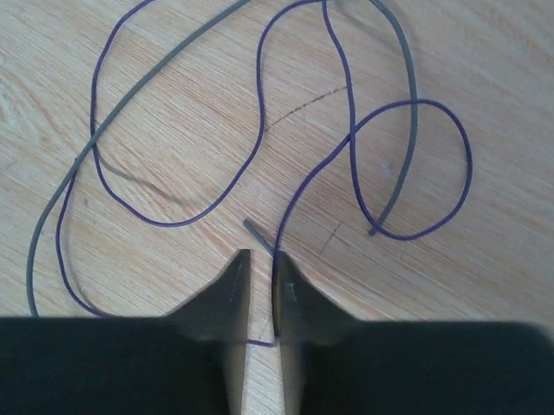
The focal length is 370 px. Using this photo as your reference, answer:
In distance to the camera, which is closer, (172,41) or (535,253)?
(535,253)

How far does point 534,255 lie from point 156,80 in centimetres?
18.9

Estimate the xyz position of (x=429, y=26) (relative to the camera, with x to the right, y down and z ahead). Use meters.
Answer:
(0.066, -0.078, 0.158)

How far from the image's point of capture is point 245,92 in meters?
0.172

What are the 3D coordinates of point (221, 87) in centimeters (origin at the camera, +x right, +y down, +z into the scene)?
(-2.6, -5.7, 17.4)

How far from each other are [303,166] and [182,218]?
0.211ft

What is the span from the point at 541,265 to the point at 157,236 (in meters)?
0.173

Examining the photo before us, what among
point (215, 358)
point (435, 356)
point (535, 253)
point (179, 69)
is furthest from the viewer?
point (179, 69)

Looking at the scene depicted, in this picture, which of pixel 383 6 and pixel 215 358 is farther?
pixel 383 6

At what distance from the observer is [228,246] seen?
0.174 meters

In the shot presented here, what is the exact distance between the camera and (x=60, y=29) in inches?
7.41

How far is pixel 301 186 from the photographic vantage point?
168 millimetres

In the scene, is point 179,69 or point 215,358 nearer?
point 215,358

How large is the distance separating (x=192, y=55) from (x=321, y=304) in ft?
0.462

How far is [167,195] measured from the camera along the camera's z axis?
0.179 m

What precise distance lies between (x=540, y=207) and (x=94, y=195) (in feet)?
0.681

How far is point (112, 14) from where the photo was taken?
0.183m

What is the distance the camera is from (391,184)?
161 millimetres

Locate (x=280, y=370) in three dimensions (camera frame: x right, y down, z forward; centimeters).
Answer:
(0.1, 7.8, 17.1)

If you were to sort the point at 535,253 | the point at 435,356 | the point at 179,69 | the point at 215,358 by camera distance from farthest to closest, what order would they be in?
the point at 179,69 > the point at 535,253 > the point at 215,358 > the point at 435,356

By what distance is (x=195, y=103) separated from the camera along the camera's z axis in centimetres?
17.6

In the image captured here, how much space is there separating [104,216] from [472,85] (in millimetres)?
183

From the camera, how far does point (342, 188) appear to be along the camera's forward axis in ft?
0.541
